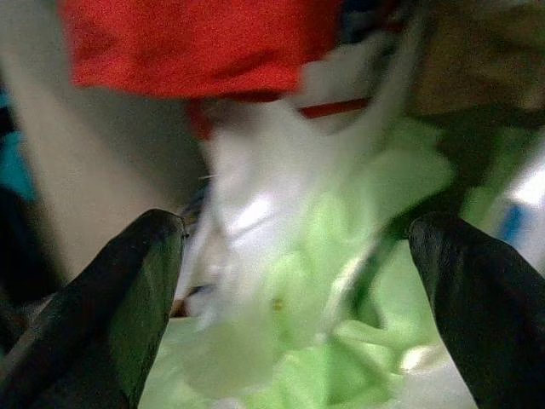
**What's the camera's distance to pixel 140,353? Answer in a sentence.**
The estimated depth of pixel 140,353 from the camera is 7.2 cm.

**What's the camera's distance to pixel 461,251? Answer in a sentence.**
The estimated depth of pixel 461,251 from the camera is 7.5 cm.

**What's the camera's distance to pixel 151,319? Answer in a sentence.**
The estimated depth of pixel 151,319 from the camera is 7.6 cm.

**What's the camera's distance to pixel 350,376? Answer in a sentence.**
The estimated depth of pixel 350,376 from the camera is 27.9 cm.

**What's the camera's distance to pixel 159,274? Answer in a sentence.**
The estimated depth of pixel 159,274 from the camera is 7.9 cm.

